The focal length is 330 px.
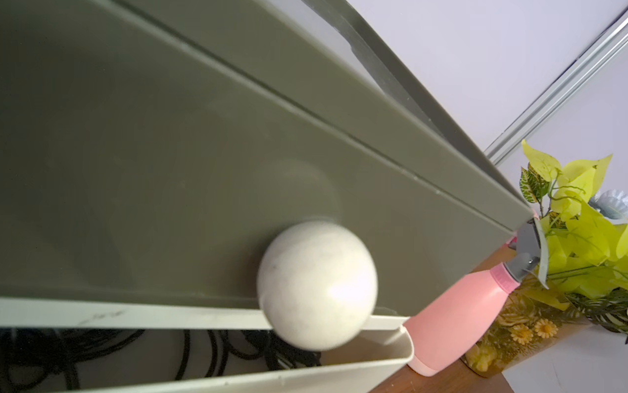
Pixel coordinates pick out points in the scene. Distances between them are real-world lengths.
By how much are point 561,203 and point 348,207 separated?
0.42m

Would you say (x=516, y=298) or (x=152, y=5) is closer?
(x=152, y=5)

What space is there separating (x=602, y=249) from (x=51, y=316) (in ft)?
1.48

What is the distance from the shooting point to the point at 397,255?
4.21 inches

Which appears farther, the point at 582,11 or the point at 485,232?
the point at 582,11

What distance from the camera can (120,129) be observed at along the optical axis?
0.191ft

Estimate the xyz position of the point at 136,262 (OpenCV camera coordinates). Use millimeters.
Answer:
(-37, 14, 73)

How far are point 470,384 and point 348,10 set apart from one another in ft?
1.47

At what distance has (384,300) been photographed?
130mm

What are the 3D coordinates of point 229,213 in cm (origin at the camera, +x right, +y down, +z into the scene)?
(-1.7, 0.4, 7.3)

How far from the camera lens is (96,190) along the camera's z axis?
62 millimetres

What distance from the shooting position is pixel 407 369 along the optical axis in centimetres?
36.0

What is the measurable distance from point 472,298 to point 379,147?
336 millimetres

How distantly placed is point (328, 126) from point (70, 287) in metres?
0.06

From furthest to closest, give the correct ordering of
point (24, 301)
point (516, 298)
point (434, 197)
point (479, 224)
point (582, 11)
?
point (582, 11), point (516, 298), point (479, 224), point (434, 197), point (24, 301)

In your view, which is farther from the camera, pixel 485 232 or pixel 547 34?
pixel 547 34

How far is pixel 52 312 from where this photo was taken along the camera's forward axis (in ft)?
0.25

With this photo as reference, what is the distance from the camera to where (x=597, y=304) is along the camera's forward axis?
0.37 m

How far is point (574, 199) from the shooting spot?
14.56 inches

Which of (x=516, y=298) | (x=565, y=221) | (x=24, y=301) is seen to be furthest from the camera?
(x=516, y=298)

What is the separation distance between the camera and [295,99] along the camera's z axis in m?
0.06

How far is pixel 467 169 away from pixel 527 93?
0.59m

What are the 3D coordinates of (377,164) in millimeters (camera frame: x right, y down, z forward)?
(15, -6, 76)
